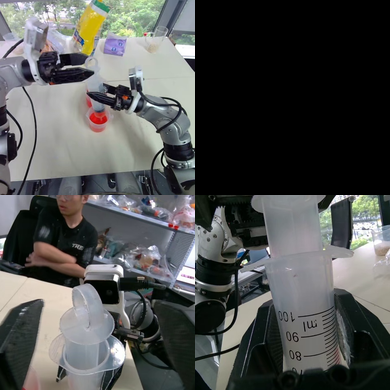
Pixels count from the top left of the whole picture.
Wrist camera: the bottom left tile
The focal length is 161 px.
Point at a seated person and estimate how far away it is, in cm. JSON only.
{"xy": [62, 244], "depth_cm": 95.2}
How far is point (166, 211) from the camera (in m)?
1.353
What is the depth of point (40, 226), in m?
0.916
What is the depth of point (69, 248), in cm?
96.1
